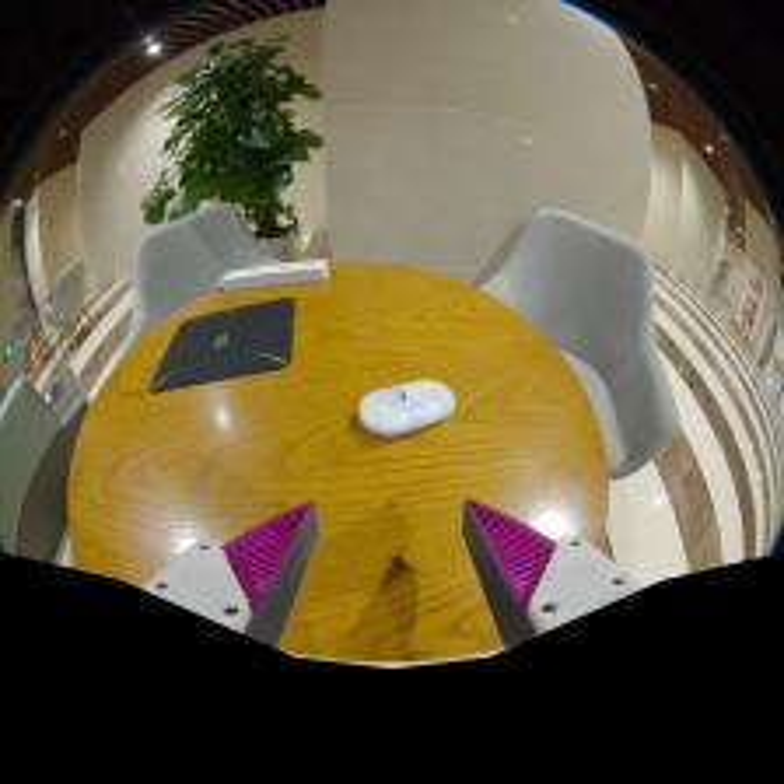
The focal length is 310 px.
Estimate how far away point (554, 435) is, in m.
0.314
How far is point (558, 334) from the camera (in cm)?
96.9
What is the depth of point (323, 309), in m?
0.495
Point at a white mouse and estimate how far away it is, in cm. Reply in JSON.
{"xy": [390, 411], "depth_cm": 31.2}
